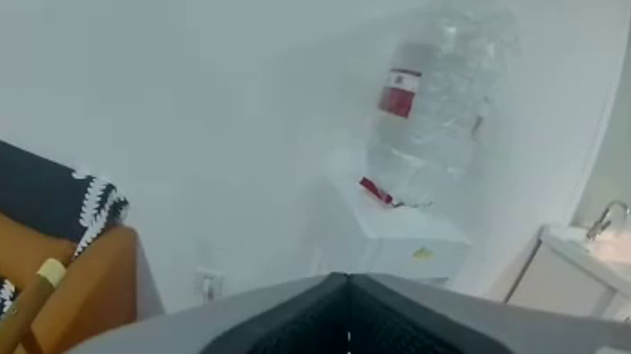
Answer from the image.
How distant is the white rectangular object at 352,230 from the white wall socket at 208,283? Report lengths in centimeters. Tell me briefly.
Estimated: 56.2 centimeters.
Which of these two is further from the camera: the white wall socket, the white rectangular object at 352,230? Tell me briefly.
It's the white wall socket.
